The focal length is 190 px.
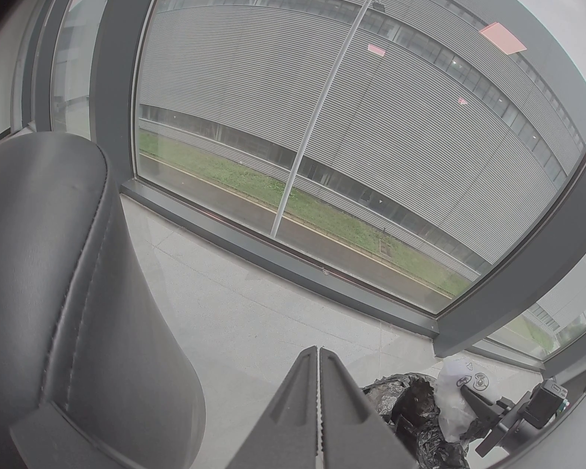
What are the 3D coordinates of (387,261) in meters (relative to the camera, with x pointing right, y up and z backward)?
(0.297, -0.083, -0.559)

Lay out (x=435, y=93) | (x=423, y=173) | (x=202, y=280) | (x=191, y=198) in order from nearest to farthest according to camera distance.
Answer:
(x=435, y=93) → (x=423, y=173) → (x=202, y=280) → (x=191, y=198)

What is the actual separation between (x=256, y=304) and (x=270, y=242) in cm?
21.8

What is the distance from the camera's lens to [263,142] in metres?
0.497

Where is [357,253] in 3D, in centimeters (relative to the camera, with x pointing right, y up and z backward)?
(20.1, -5.8, -58.0)

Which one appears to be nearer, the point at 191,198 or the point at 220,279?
the point at 220,279

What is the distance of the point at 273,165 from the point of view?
1.711ft

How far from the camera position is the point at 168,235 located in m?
0.603

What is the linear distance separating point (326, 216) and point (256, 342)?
39.1 centimetres

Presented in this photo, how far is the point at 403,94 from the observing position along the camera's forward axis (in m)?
0.331

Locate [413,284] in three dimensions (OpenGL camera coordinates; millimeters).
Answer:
(411, -170, -567)

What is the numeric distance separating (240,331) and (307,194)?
40.7cm

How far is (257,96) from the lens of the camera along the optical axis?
434 millimetres

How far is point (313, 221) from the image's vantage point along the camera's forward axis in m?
0.573

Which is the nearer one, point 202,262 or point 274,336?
point 274,336

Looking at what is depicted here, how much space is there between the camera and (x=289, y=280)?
0.609 m

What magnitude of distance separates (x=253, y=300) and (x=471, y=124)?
2.368 feet

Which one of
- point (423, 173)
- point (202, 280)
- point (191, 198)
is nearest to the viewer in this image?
point (423, 173)

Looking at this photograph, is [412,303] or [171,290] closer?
[171,290]

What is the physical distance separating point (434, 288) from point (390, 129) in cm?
53.7

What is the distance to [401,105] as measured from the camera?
34.5 centimetres

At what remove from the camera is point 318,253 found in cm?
62.7

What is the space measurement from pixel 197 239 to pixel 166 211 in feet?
0.538
